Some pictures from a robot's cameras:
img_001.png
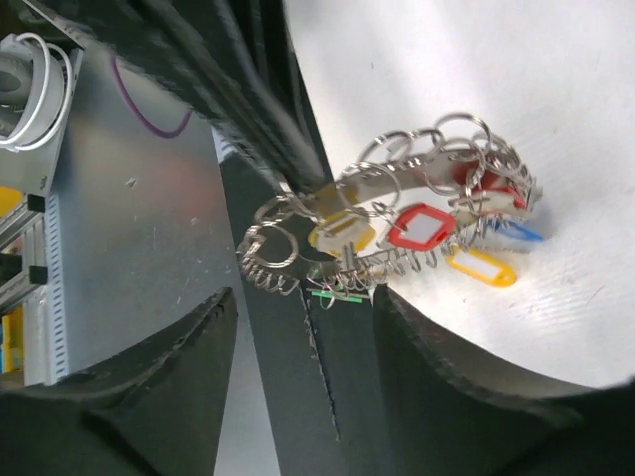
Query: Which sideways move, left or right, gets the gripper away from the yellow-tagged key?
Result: Left
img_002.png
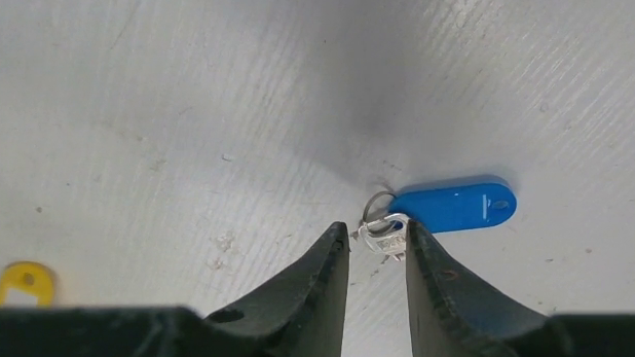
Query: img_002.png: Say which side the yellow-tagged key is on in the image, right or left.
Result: Left
